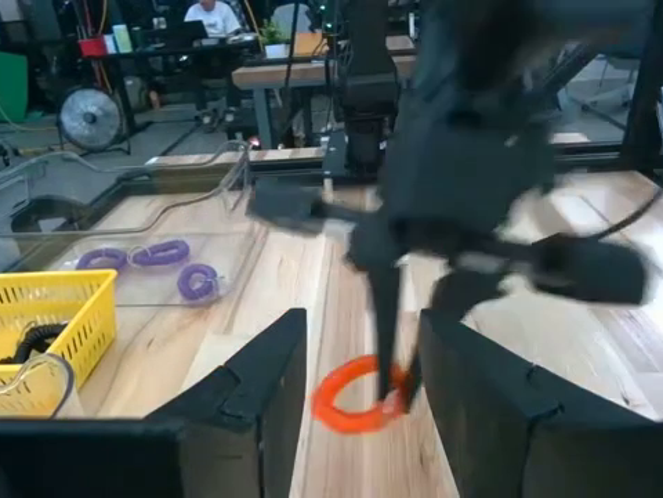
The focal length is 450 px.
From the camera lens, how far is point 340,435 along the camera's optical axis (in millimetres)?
275

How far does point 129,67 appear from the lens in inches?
150.20

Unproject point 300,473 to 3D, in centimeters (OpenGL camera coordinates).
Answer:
(-1.8, -12.9, -25.5)

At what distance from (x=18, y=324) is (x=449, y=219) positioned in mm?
385

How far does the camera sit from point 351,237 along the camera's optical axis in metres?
0.217

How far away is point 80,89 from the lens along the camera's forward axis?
3.604m

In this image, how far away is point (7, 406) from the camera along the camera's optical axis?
29.3cm

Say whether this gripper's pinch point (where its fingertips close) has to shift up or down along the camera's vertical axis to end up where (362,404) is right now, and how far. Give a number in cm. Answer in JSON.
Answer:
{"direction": "down", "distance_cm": 8.4}

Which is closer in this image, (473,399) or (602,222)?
(473,399)

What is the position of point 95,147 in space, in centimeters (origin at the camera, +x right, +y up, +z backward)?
(-193.8, 83.6, -363.9)

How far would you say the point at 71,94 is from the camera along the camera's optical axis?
139.25 inches

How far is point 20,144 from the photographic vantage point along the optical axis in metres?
3.665

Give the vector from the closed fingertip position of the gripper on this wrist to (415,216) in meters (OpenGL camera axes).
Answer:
(0.024, 0.033, -0.064)

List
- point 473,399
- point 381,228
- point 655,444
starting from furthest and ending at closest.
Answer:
point 381,228 > point 473,399 > point 655,444

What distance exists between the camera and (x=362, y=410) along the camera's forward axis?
295 millimetres

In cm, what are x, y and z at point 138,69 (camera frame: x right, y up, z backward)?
(-167.1, 155.1, -384.4)

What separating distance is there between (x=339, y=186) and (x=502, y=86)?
45.7 cm

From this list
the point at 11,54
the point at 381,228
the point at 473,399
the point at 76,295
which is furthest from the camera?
the point at 11,54

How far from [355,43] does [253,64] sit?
141.6cm

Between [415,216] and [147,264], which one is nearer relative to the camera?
[415,216]

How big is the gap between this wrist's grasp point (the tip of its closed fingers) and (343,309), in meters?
0.279

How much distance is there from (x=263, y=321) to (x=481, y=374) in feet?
1.051

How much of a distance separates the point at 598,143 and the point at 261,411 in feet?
2.380

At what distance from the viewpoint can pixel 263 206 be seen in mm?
221

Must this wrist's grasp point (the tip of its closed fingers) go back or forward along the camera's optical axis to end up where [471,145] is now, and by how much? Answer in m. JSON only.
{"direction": "forward", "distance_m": 0.061}

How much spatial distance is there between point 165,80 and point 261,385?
4.304 m

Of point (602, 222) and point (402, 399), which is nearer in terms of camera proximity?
point (402, 399)
